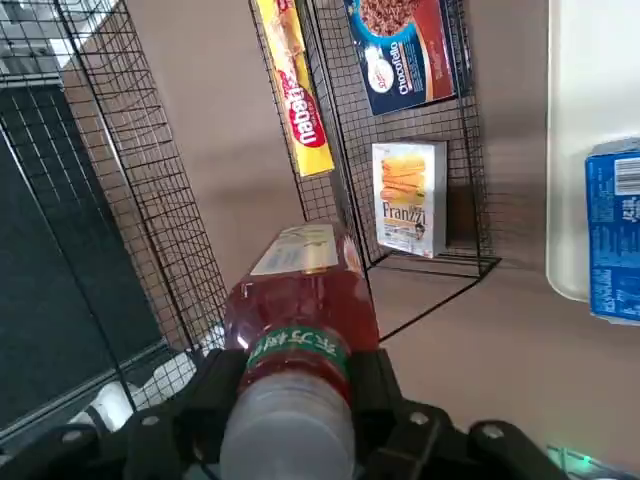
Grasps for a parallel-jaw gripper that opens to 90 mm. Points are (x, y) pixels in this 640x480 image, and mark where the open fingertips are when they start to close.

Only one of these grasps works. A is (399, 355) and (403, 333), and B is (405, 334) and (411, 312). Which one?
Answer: B

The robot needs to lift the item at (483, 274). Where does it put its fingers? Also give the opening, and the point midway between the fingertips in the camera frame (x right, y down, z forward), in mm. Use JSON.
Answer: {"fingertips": [[403, 305], [419, 337]], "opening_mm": 42, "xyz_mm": [101, 88, 441]}

